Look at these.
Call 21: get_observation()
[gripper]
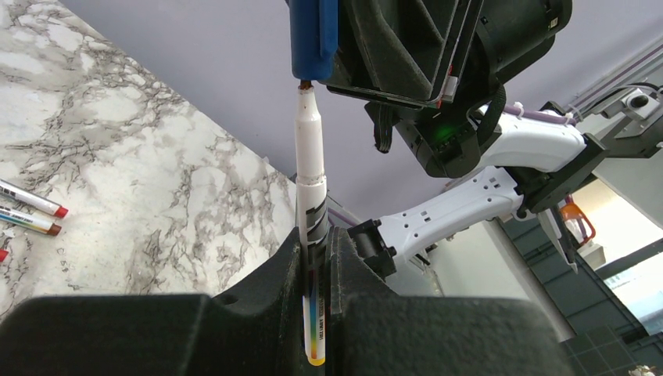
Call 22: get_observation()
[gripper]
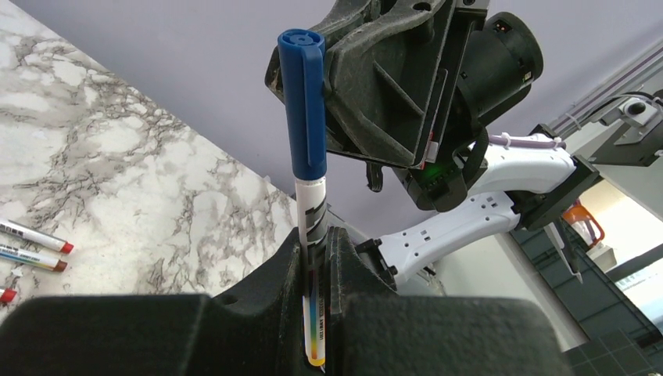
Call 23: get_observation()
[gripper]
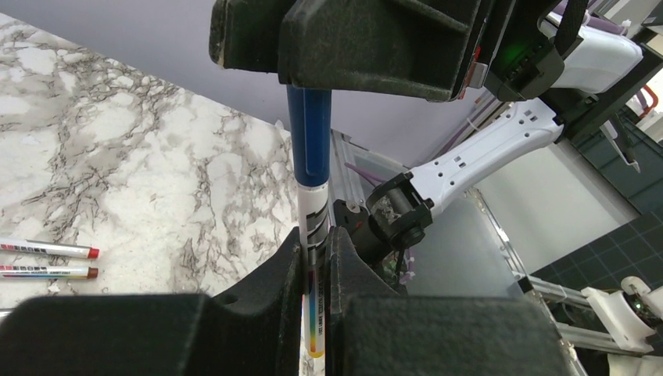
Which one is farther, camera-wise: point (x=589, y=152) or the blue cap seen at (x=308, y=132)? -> point (x=589, y=152)
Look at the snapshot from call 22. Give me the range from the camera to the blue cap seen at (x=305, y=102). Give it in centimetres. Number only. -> 9.1
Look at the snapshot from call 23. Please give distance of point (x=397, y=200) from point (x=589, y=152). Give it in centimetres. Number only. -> 226.2
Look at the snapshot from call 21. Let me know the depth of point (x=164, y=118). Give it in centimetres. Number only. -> 52.2
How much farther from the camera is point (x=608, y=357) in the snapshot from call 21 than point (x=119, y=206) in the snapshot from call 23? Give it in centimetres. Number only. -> 131.3
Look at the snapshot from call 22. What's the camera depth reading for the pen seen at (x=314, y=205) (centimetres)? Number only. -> 10.9
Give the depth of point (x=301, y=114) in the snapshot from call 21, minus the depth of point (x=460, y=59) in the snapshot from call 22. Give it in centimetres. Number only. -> -7.7
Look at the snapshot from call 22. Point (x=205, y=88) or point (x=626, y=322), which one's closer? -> point (x=205, y=88)
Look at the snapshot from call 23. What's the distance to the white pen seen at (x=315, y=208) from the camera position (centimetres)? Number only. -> 11.1
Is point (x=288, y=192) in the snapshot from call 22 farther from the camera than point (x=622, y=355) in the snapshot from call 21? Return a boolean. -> false
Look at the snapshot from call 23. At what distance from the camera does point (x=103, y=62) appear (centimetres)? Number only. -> 50.2
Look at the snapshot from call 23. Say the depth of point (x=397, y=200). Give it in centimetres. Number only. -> 44.5
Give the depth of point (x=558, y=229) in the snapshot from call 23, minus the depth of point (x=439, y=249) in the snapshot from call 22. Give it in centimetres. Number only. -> 156.6
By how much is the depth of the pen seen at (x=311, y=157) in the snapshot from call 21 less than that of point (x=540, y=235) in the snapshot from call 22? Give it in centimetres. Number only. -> 226.9
